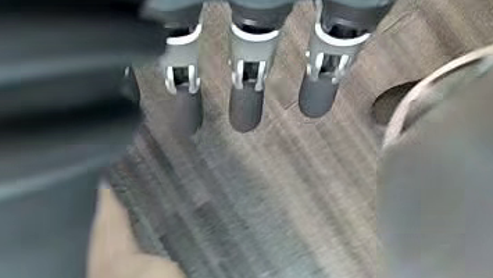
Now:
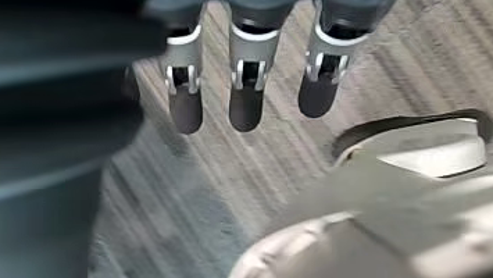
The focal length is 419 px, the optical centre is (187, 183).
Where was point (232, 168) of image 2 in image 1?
[266, 134]
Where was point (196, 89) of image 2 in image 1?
on the gripper
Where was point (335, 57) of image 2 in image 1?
on the gripper
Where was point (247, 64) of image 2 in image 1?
on the gripper
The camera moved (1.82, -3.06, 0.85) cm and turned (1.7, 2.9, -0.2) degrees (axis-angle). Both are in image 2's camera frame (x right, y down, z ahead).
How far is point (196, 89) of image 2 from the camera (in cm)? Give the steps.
Match in image 1: it moves with the camera, so can't triangulate
Depth by eye ≈ 18.4 cm
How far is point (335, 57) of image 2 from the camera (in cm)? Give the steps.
Match in image 1: it moves with the camera, so can't triangulate
Depth by eye ≈ 14.8 cm
